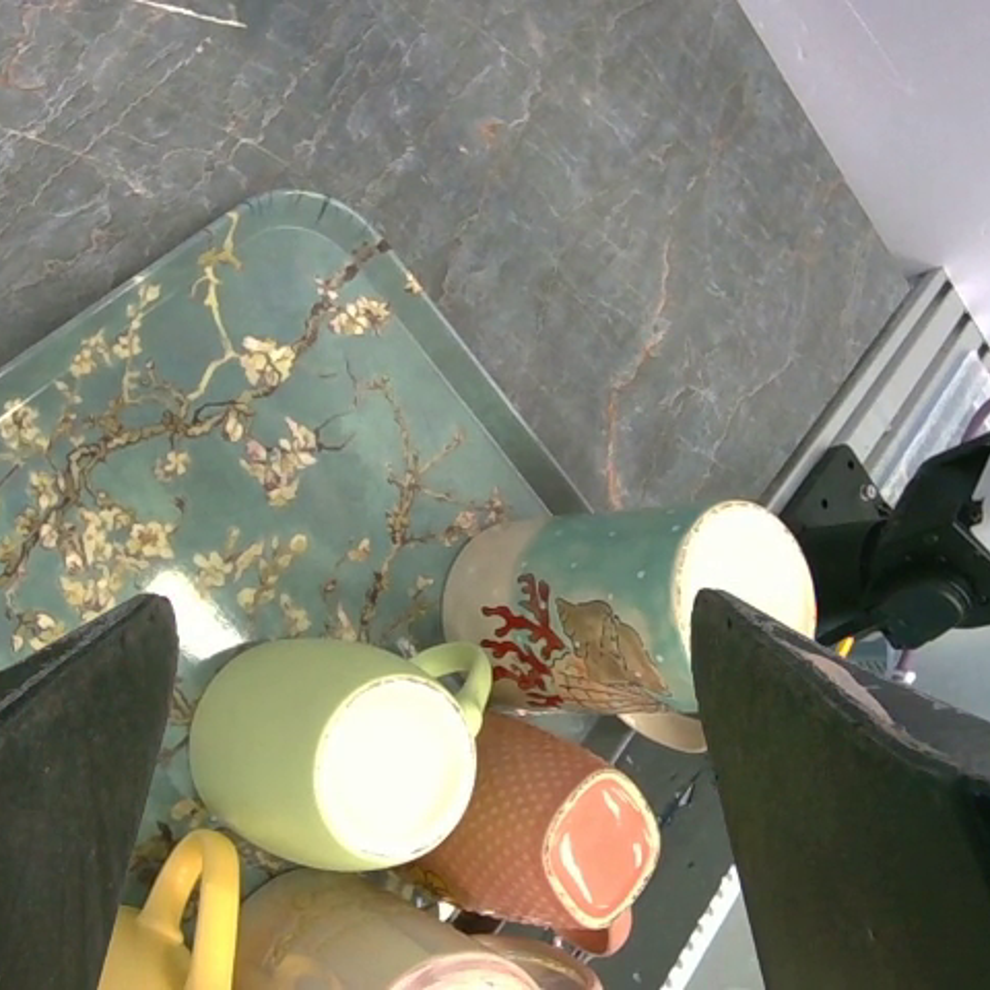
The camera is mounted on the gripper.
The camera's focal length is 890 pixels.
Q: Which way, left or right, should the teal coral-print mug at (570,586) be dragged across the image to reach the green mug at (333,737)?
A: Left
Q: Picture-wise, does getting the green mug at (333,737) to the teal coral-print mug at (570,586) require moving it down or up?
A: Up
